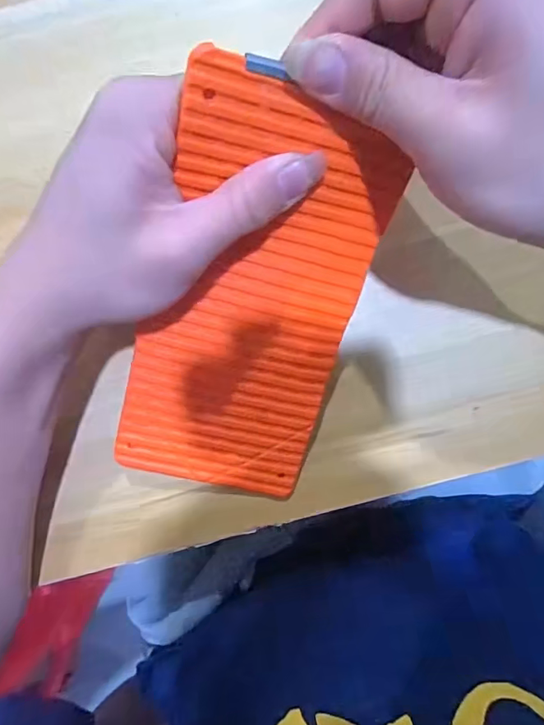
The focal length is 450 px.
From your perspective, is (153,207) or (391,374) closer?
(153,207)

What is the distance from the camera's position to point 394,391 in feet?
0.827

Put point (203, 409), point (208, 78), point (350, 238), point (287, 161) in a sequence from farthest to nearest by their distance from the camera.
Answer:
point (203, 409) > point (350, 238) > point (287, 161) > point (208, 78)

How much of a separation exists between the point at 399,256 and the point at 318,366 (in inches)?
2.97

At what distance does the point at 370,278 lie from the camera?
24.4 centimetres

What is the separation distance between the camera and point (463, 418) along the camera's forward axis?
0.827ft

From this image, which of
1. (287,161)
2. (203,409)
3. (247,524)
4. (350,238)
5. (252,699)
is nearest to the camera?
(287,161)

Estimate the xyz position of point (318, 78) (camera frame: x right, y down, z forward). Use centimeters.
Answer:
(1.6, -9.5, 14.9)

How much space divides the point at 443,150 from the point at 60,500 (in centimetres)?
25.3

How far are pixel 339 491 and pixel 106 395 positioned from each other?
0.465 ft

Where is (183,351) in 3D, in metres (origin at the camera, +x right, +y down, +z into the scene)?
(-0.043, -0.005, 0.216)

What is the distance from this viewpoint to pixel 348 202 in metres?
0.195

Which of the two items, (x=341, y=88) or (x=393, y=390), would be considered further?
(x=393, y=390)

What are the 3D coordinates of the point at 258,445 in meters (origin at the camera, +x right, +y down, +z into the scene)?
(-0.007, 0.044, 0.239)

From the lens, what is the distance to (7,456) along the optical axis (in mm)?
192

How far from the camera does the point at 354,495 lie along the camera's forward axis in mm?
257

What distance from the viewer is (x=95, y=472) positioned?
0.252m

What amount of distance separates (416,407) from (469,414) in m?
0.029

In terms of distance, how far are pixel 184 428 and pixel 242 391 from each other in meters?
0.037

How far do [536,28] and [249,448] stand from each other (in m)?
0.199

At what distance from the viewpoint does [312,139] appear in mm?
170

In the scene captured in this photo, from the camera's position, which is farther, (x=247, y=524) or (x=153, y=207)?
(x=247, y=524)

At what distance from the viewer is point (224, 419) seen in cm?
23.2
